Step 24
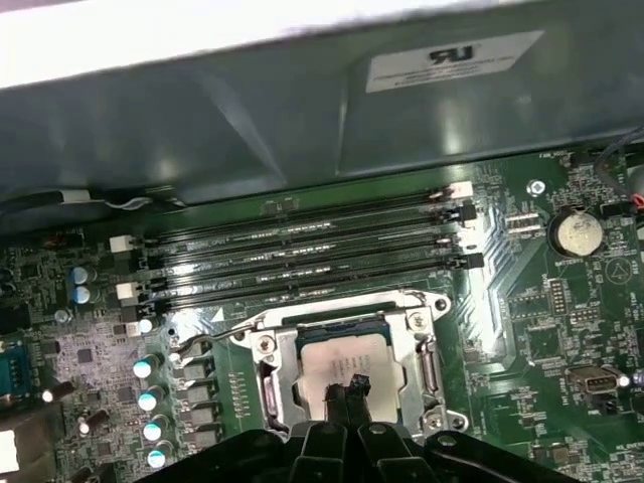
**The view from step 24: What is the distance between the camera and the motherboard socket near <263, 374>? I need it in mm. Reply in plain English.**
Close to 184 mm.

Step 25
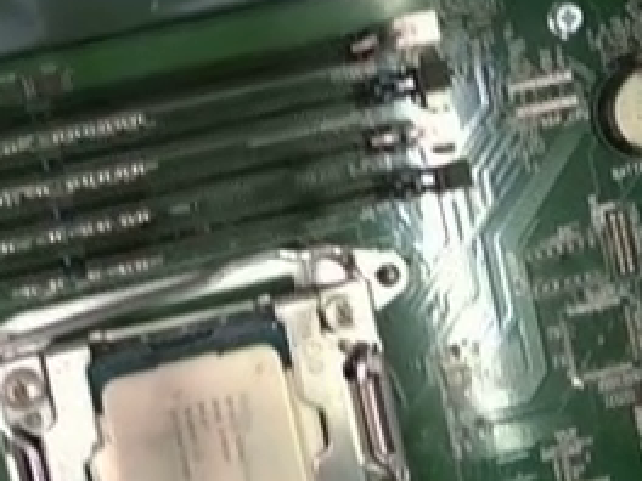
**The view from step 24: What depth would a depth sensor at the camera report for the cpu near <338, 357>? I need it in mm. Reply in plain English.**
Looks like 179 mm.

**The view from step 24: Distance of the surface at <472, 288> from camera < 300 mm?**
yes

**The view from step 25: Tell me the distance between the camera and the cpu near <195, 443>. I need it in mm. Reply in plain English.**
I'd estimate 202 mm.

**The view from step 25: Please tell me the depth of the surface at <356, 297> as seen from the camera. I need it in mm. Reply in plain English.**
Looks like 212 mm.

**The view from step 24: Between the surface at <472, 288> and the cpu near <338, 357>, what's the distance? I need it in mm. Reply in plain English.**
About 70 mm, straight-line.

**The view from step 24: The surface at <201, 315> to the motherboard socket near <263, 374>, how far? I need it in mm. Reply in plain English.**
The distance is about 40 mm.

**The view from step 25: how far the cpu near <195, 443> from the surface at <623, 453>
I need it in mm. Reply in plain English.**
Best guess: 100 mm.

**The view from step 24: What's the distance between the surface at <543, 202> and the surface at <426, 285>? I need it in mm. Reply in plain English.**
It comes to 68 mm.

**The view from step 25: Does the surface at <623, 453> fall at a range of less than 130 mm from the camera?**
no

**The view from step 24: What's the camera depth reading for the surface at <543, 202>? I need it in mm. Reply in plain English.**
Roughly 186 mm.

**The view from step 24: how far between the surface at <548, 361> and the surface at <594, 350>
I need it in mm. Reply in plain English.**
It's about 22 mm.

